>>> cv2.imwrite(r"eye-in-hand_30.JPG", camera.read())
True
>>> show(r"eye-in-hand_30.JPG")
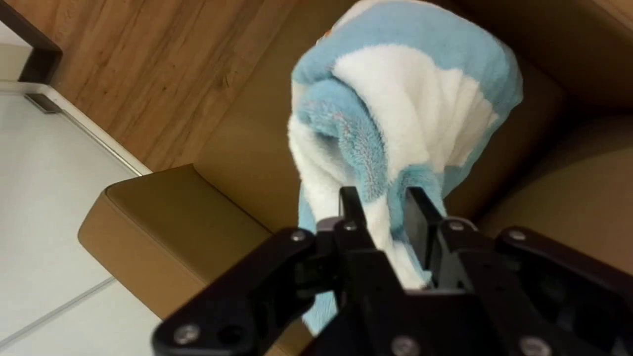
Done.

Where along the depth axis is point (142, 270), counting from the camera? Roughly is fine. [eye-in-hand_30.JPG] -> about 55 centimeters
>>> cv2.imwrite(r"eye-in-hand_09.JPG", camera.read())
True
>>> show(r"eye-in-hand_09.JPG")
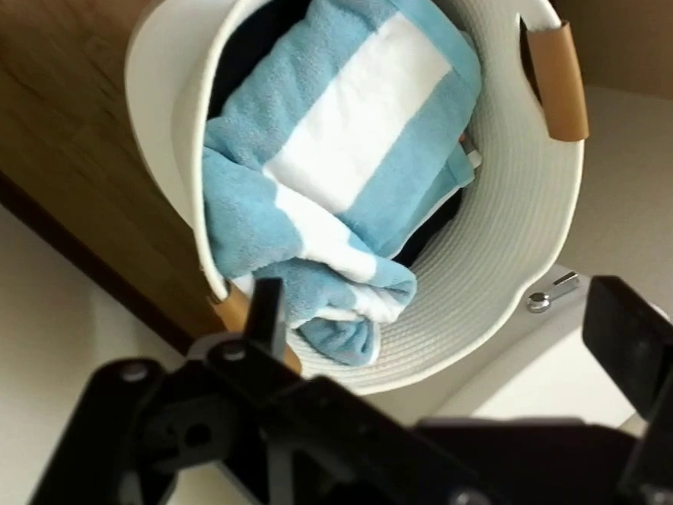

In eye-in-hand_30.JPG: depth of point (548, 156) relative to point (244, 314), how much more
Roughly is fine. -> about 50 centimeters
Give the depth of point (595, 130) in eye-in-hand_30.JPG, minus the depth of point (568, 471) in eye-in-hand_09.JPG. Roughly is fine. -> 43 centimeters
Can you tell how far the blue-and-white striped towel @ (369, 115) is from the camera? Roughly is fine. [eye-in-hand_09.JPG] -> about 57 centimeters
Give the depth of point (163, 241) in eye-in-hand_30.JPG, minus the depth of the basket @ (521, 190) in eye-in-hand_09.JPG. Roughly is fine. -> -10 centimeters
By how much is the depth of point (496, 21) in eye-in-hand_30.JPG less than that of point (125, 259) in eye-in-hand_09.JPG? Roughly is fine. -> 78 centimeters
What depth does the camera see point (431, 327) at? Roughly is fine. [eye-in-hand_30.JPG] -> about 9 centimeters
